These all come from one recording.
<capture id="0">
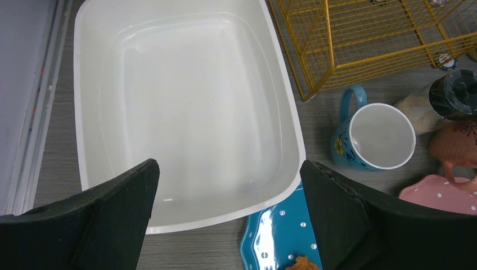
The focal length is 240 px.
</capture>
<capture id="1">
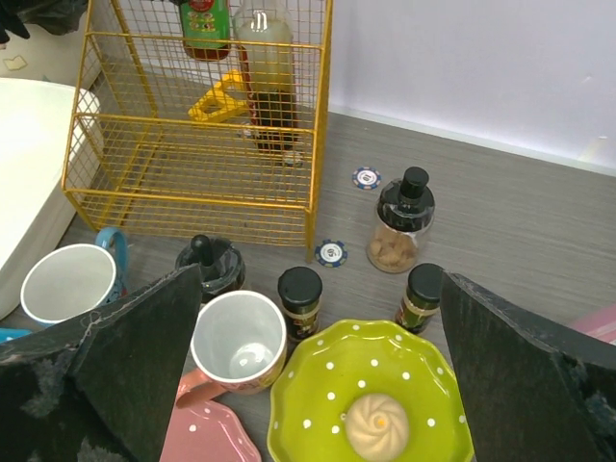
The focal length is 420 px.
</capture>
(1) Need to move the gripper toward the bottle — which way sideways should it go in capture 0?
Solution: Right.
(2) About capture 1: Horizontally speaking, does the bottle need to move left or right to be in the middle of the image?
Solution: Right.
